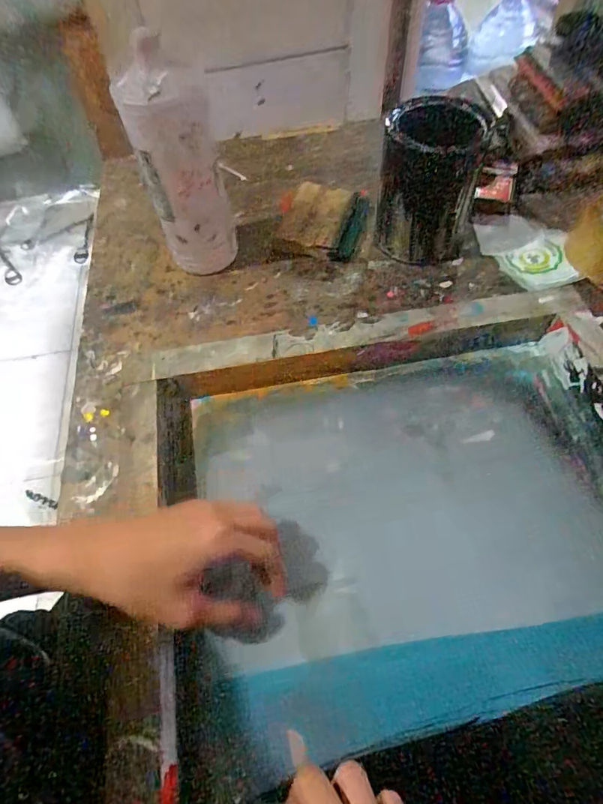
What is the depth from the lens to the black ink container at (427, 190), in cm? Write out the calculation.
Edges: (446, 95), (404, 263)
Real span across the view ≈ 20.0 cm
Span in pixels = √((446 - 404)² + (263 - 95)²) = 173 px
Focal length ≈ 460 px
Depth = focal length × real span / span in pixels = 460 × 20.0 / 173 = 53.2 cm
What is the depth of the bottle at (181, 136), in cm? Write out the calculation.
Edges: (137, 28), (227, 269)
Real span across the view ≈ 26.6 cm
Span in pixels = √((227 - 137)² + (269 - 28)²) = 257 px
Depth = focal length × real span / span in pixels = 460 × 26.6 / 257 = 47.6 cm
